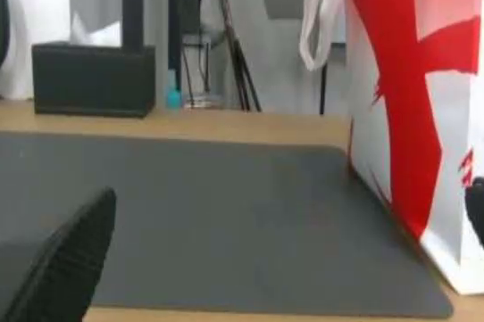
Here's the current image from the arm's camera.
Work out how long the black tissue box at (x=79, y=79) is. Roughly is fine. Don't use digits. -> two hundred sixteen millimetres
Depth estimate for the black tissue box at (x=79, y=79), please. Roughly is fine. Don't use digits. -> seven hundred ninety-two millimetres
